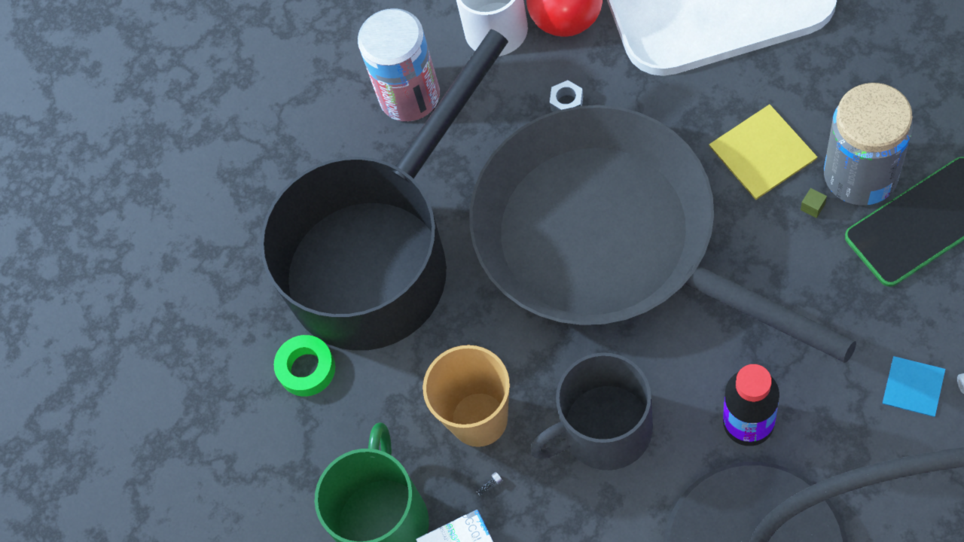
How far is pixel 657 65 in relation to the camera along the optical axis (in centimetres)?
158.8

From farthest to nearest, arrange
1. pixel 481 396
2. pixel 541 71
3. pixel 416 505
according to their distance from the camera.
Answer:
pixel 541 71 → pixel 481 396 → pixel 416 505

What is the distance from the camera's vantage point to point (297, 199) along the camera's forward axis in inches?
59.18

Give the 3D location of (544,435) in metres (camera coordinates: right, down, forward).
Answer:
(0.056, 0.149, 1.364)

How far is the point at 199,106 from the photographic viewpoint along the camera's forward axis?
64.61 inches

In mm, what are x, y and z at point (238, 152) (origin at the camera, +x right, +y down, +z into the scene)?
(-260, -127, 1611)

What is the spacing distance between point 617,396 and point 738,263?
0.183 m

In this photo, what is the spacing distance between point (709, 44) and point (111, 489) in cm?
76.1

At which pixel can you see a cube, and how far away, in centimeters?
(813,202), 148.6 centimeters

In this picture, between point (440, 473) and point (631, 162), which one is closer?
point (440, 473)

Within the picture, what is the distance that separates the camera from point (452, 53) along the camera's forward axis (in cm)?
162.9

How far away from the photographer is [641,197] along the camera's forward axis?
1.527 metres

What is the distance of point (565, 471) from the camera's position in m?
1.425

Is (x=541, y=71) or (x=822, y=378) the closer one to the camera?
(x=822, y=378)

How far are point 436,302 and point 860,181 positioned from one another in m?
0.428

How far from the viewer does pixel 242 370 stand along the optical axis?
1.508 meters

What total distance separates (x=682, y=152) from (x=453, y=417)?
348mm

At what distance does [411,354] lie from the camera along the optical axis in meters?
1.493

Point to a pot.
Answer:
[367, 235]
